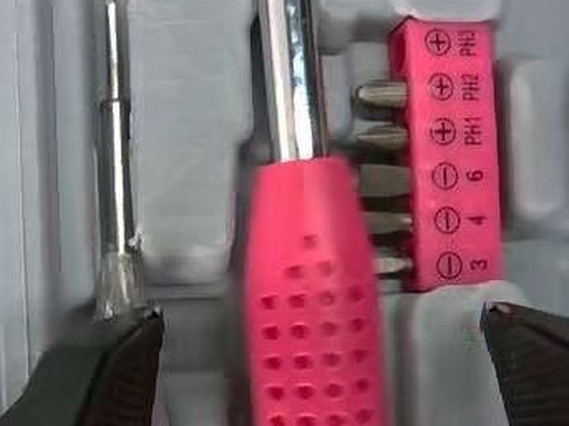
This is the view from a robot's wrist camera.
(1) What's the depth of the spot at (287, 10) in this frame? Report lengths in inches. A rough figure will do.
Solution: Estimated at 4 in.
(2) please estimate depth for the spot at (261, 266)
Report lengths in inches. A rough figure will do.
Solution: 4 in, roughly.
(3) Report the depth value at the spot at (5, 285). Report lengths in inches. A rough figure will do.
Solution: It's roughly 4 in from the lens.
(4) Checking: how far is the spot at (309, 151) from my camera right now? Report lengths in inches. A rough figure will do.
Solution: The camera is 4 in from the spot at (309, 151).
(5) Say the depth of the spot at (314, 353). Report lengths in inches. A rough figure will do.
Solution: Maybe 4 in.
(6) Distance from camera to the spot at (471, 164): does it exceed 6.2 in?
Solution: No
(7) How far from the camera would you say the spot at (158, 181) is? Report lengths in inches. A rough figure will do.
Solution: It's about 4 in away.
